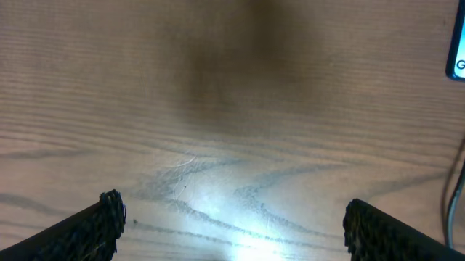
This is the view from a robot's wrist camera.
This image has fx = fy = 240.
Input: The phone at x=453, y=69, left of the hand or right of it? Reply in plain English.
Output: The answer is right.
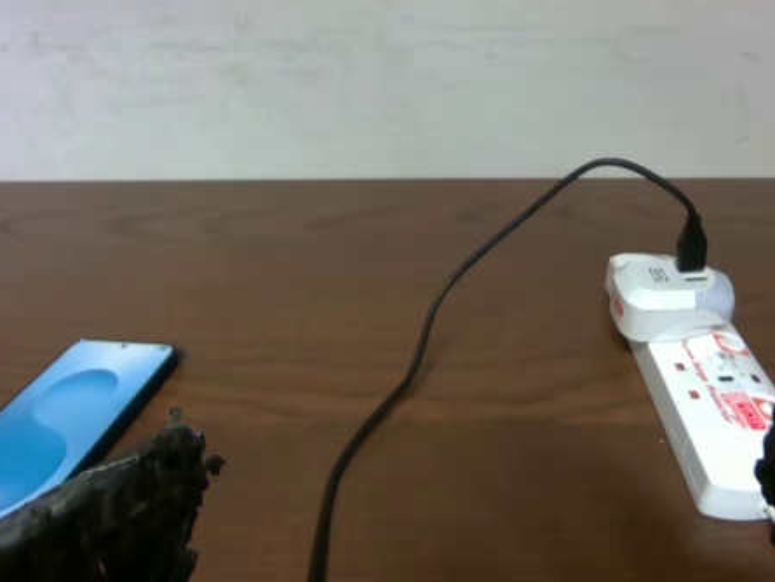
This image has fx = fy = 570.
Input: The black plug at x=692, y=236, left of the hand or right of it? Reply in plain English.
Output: The answer is right.
